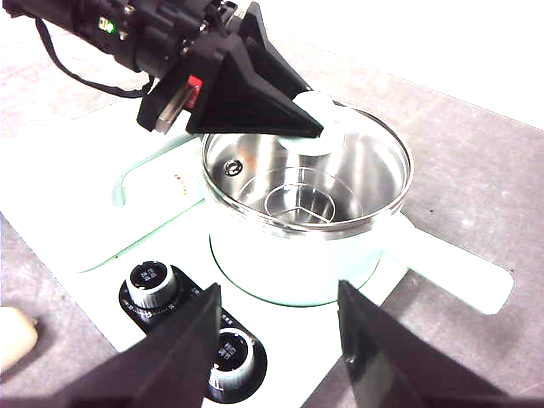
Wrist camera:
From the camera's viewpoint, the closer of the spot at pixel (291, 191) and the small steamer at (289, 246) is the small steamer at (289, 246).
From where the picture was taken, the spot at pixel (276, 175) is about 326 millimeters away.
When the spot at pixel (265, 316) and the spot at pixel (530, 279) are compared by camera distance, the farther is the spot at pixel (530, 279).
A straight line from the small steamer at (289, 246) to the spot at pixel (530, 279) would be 293 millimeters long.
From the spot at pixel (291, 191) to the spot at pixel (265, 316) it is 104 millimeters.
